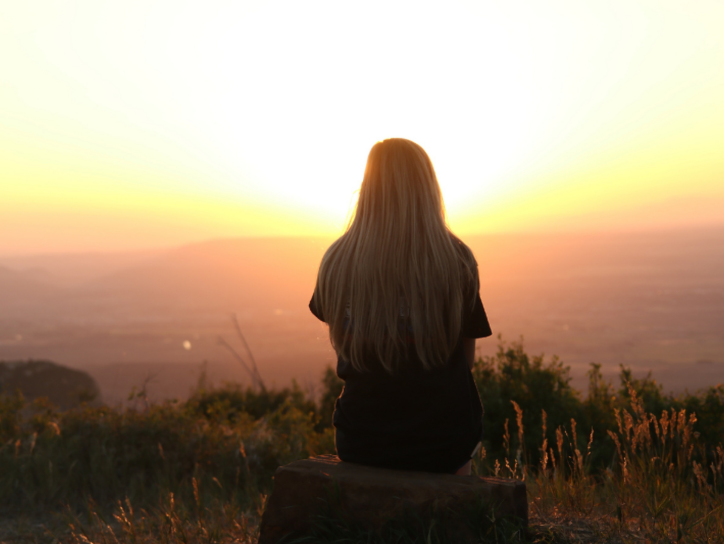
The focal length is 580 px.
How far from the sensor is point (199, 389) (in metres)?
9.69

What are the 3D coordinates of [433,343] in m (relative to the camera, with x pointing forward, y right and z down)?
(2.74, 0.33, 0.33)

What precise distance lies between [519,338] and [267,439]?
3264mm

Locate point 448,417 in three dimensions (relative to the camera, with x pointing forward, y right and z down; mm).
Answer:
(2777, 403, 685)

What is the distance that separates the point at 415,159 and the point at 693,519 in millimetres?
2345

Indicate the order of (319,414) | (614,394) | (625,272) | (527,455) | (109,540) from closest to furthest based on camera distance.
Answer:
1. (109,540)
2. (527,455)
3. (614,394)
4. (319,414)
5. (625,272)

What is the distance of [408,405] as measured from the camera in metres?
2.79

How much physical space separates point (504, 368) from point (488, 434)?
32.3 inches

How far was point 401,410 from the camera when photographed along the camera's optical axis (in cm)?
280

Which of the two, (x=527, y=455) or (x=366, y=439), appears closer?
(x=366, y=439)

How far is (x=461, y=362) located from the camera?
285 centimetres

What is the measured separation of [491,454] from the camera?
5.86 metres

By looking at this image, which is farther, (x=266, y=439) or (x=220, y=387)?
(x=220, y=387)

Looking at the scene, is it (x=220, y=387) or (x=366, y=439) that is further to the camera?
(x=220, y=387)

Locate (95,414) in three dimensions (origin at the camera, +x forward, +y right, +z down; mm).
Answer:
(6552, -3151, 1685)

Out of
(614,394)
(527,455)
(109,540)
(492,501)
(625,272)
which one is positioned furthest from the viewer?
(625,272)

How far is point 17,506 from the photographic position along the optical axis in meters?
5.12

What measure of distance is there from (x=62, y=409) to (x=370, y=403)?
8484 millimetres

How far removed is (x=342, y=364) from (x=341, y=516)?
0.71 metres

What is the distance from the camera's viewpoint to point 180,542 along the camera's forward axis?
3372mm

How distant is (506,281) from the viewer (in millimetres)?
73320

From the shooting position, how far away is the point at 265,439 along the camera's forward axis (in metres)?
6.36

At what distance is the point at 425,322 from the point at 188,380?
42.1 m
